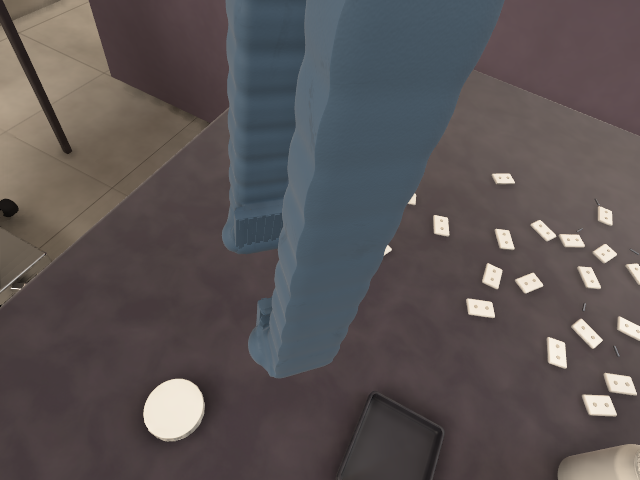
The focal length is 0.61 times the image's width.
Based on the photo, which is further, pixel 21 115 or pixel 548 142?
pixel 21 115

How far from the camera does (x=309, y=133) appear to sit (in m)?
0.089

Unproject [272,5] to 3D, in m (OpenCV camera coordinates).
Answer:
(-0.017, -0.083, 0.141)

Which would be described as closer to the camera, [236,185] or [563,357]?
[236,185]

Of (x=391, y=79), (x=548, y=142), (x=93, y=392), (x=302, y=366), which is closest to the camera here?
(x=391, y=79)

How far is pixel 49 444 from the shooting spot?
34.5 centimetres

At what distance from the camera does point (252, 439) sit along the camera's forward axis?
37.1cm

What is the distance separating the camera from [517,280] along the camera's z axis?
0.522 m

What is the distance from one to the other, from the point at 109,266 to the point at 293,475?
296mm

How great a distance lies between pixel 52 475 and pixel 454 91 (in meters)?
0.421

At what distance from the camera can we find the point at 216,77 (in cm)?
144.2

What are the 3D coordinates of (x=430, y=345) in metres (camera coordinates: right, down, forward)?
(0.126, 0.121, 0.454)

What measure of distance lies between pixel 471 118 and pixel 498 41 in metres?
0.378

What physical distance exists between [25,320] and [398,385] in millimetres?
388

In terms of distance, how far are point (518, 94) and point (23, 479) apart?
36.94 inches

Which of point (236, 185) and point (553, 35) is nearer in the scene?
point (236, 185)

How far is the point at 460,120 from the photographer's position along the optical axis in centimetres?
71.8

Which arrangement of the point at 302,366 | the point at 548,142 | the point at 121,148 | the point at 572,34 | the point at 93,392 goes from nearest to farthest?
1. the point at 302,366
2. the point at 93,392
3. the point at 548,142
4. the point at 572,34
5. the point at 121,148

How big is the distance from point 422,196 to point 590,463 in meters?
0.365

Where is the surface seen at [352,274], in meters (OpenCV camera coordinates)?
(0.011, 0.012, 0.139)

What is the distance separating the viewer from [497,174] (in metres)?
0.640

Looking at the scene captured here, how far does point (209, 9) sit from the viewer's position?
1.255 meters

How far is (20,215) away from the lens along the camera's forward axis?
130.7 centimetres
